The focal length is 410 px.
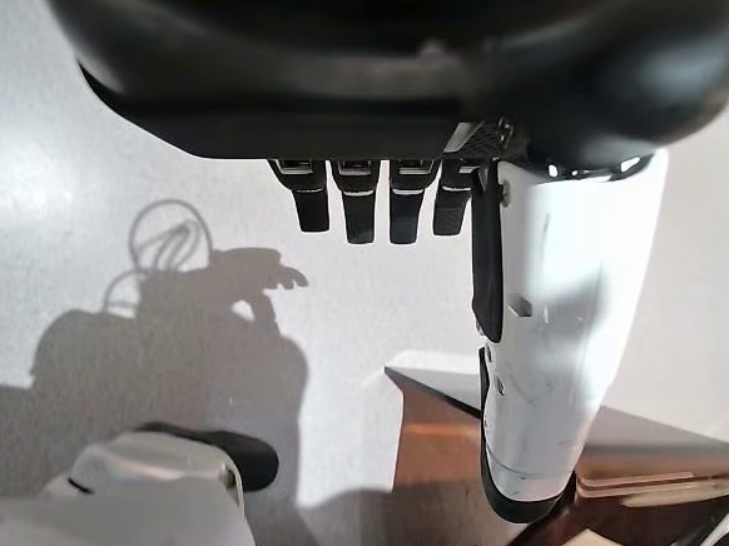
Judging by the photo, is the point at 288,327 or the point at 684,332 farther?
the point at 684,332

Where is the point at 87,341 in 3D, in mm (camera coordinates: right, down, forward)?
(-342, 84, 526)

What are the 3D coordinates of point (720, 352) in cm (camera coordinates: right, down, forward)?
(96.1, 21.5, 104.6)

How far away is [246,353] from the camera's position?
599 mm

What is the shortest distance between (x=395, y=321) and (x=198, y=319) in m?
0.310

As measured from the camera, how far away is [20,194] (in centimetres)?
53.3

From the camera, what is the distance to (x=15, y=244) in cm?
51.8

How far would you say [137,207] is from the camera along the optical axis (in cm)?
58.5

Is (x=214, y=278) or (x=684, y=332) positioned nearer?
(x=214, y=278)

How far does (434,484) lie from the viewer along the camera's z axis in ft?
2.192

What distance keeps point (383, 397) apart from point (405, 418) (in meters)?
0.052

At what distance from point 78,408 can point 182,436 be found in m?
0.122

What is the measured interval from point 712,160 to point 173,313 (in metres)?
1.602

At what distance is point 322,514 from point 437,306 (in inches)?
14.85

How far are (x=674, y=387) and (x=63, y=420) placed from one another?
118.6cm

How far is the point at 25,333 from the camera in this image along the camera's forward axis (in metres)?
0.503

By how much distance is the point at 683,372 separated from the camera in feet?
3.164

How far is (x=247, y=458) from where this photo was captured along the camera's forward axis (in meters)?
0.571

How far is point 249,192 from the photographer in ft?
2.152

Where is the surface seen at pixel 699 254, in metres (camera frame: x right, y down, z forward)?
(0.955, -0.052, 1.106)

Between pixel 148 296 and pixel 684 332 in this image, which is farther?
pixel 684 332
